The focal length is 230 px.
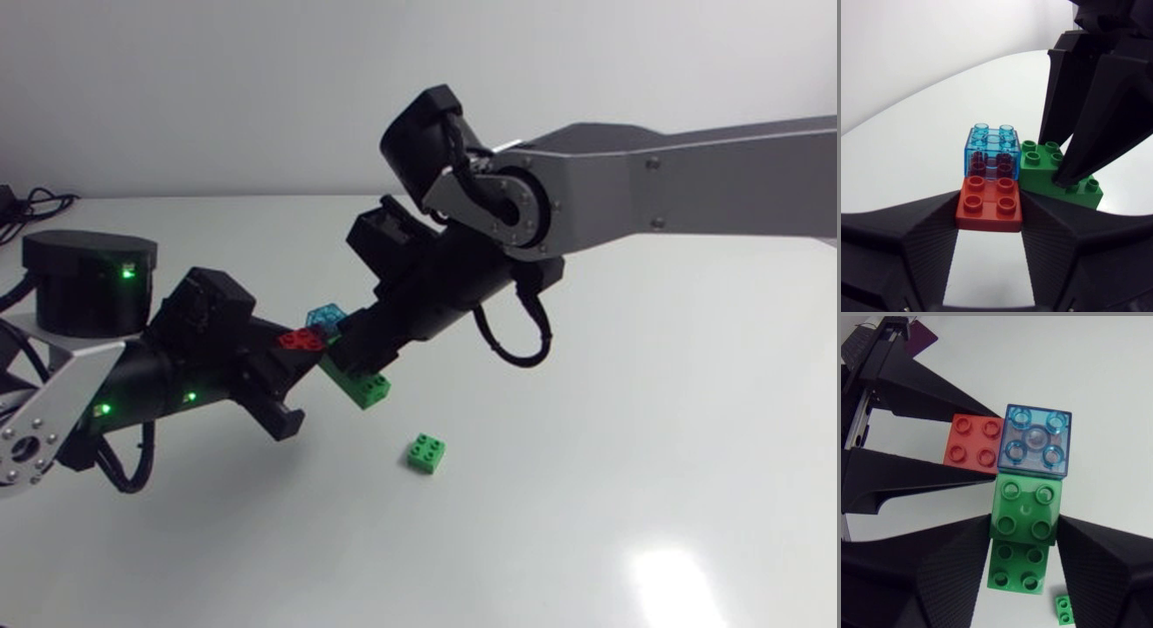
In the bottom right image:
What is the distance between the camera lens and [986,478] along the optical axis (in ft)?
0.382

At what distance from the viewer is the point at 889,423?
1.350 feet

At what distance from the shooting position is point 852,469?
0.296 ft

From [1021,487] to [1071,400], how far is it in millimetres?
242

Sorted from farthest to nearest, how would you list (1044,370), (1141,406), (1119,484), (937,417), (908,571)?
1. (1044,370)
2. (1141,406)
3. (1119,484)
4. (937,417)
5. (908,571)

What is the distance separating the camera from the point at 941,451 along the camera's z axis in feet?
1.105

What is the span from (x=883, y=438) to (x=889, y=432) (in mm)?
19

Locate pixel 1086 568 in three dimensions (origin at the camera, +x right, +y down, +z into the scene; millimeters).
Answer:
(27, 30, 63)

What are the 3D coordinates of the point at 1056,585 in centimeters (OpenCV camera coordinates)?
(5.9, 12.2, 21.8)

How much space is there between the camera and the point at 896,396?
121mm

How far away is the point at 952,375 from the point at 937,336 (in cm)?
19.4

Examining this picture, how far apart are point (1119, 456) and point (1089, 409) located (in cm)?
7.8

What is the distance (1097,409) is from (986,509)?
196 millimetres

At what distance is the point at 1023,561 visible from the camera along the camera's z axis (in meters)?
0.107

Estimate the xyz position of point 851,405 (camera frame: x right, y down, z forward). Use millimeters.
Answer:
(-83, -35, 107)

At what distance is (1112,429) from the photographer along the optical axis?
26.3 cm

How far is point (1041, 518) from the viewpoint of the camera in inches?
3.85

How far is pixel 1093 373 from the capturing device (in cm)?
30.6

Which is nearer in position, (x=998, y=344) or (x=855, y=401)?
(x=855, y=401)

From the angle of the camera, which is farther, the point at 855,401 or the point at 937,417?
the point at 937,417

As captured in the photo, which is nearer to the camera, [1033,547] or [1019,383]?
[1033,547]

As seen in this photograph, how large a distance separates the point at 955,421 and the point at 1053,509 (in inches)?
2.61

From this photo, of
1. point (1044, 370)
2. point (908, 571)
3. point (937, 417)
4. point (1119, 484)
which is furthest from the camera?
point (1044, 370)
